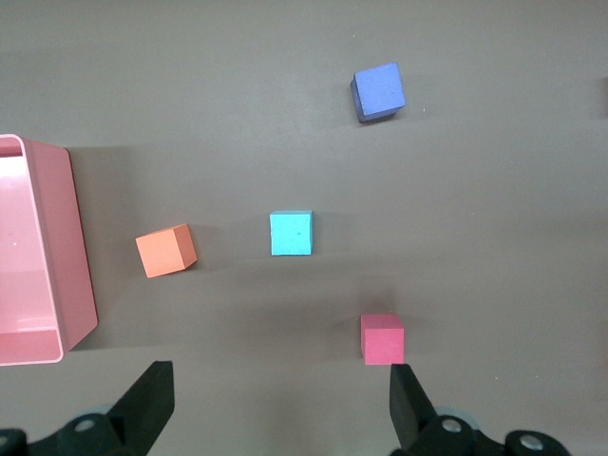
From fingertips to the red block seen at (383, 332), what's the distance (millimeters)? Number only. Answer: 416
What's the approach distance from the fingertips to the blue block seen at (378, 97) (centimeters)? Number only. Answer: 36
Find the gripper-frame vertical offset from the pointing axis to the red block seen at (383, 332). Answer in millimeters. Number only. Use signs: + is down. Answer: 121
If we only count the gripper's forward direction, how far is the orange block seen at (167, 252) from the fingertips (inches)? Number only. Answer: 15
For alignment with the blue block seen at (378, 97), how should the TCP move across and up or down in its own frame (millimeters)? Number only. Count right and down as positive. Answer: 108, -216
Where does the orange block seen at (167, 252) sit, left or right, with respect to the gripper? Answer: left
